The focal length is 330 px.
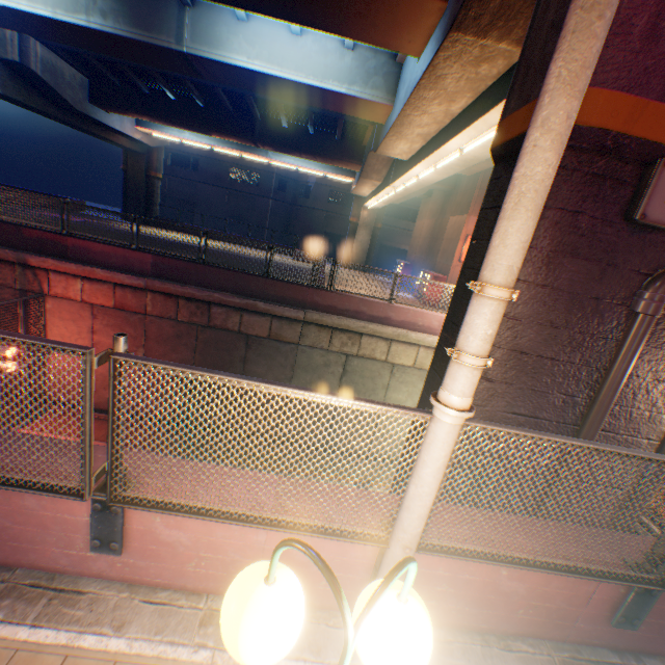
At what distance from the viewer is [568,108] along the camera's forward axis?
5.43 ft

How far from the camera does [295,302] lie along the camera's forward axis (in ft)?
43.1

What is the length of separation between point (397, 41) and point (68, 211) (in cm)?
1220

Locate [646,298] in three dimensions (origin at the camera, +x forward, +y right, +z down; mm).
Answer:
(3496, 3305, -355)

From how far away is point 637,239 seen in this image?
360 cm

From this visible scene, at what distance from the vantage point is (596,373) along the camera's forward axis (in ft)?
13.3

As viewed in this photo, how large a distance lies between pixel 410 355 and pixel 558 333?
980cm

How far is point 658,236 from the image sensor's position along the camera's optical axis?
3594mm

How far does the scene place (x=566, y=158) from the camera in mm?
3396

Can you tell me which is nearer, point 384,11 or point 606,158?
point 606,158

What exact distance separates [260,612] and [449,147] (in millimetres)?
11354

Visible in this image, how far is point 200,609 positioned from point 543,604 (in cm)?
309

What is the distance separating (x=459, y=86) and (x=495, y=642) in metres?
9.63

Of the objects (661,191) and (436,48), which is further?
(436,48)

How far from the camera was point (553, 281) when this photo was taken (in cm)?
372

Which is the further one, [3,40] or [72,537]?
[3,40]

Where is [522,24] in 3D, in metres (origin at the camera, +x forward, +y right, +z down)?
(5.42, 3.09, -5.02)

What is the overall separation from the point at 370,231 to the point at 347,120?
14787 mm

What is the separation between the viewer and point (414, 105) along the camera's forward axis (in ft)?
29.6

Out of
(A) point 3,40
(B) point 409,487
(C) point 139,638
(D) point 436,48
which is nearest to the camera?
(B) point 409,487

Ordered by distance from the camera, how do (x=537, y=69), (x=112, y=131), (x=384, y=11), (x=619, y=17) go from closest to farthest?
(x=619, y=17)
(x=537, y=69)
(x=384, y=11)
(x=112, y=131)

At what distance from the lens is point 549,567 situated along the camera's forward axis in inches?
106

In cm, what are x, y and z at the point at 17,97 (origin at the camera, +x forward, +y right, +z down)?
(1784, -1692, -1263)
